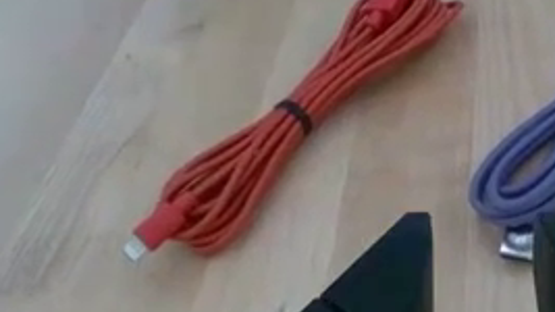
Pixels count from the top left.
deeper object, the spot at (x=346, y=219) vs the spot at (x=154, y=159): The spot at (x=154, y=159).
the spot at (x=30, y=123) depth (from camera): 13.9 inches.
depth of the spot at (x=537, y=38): 10.6 inches.
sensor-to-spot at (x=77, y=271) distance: 10.9 inches.
